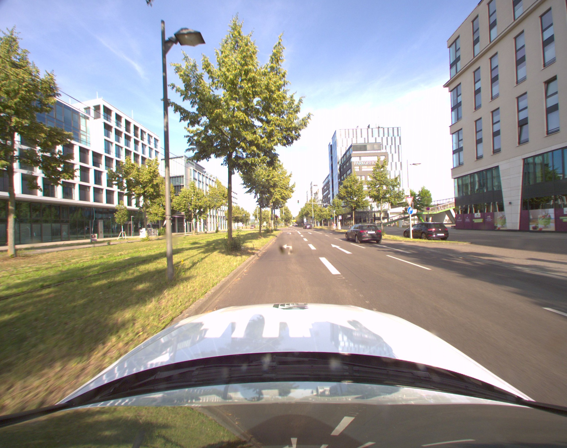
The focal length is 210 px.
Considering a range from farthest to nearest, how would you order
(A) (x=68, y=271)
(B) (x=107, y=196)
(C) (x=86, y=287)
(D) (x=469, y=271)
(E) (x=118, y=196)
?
(E) (x=118, y=196)
(B) (x=107, y=196)
(A) (x=68, y=271)
(D) (x=469, y=271)
(C) (x=86, y=287)

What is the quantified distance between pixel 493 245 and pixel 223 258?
632 inches

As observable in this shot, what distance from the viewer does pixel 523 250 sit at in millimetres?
10764

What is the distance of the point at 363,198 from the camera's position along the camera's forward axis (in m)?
29.2

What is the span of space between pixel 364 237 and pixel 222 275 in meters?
11.5

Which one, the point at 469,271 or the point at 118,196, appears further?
the point at 118,196

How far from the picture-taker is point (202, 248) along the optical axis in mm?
13654

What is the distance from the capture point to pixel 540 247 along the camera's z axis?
11.6 meters

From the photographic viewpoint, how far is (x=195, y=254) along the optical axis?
10.7 meters

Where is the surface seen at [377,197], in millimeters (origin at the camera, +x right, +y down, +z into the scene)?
(9080, -2475, 21314)

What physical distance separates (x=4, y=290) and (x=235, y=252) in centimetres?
660

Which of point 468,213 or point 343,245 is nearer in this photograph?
point 343,245

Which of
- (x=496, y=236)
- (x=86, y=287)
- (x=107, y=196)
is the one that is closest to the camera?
(x=86, y=287)

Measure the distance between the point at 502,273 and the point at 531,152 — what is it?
21.9 m

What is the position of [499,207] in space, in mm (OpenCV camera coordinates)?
(22529, -1603, 22564)

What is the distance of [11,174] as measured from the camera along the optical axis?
28.7m

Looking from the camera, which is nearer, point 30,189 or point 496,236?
point 30,189

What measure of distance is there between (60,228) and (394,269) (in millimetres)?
51888

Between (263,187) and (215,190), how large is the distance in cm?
2270

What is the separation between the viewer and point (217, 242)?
17458mm

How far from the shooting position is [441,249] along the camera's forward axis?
11.5 meters

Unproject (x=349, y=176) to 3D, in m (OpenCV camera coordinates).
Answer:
(8.54, -6.31, 29.38)

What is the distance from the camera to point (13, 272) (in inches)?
294
